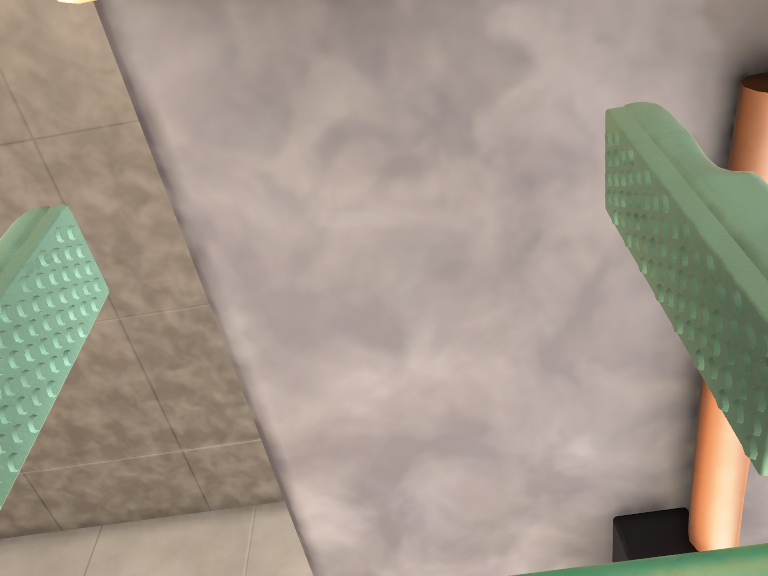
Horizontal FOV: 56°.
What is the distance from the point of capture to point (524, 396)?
288 millimetres

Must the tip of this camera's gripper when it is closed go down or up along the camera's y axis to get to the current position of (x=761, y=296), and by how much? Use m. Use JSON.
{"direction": "down", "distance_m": 0.017}

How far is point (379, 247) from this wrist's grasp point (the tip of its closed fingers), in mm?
103

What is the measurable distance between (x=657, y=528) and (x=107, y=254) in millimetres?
1103

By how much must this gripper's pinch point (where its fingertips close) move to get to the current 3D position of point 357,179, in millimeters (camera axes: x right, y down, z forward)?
(0, -19, 88)

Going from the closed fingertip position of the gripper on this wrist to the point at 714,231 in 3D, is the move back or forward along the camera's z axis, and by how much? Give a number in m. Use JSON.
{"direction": "back", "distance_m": 0.048}

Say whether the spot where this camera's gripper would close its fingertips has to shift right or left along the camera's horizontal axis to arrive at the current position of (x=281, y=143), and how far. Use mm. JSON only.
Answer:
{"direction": "left", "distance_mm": 23}

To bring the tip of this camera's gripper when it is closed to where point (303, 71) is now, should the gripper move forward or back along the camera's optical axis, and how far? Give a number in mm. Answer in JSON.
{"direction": "forward", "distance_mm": 68}

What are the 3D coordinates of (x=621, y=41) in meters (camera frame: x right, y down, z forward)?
(0.069, -0.071, 0.210)

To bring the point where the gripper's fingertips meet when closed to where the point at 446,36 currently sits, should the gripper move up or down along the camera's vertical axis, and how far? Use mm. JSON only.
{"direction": "up", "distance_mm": 56}

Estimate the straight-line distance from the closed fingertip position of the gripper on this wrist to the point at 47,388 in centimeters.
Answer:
6.3

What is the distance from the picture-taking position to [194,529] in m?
1.59

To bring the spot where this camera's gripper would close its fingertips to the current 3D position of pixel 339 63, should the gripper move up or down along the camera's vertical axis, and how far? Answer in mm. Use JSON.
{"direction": "up", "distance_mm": 49}

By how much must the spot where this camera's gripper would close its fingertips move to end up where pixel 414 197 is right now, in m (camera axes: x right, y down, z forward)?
(0.019, -0.013, 0.092)

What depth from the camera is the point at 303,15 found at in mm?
204

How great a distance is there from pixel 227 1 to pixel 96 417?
1401mm

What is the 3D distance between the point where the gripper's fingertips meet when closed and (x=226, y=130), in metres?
0.09

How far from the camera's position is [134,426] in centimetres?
146.8

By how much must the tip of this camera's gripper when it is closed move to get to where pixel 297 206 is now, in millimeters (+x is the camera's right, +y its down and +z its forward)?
(-20, -11, 93)

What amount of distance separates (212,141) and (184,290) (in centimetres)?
110.1
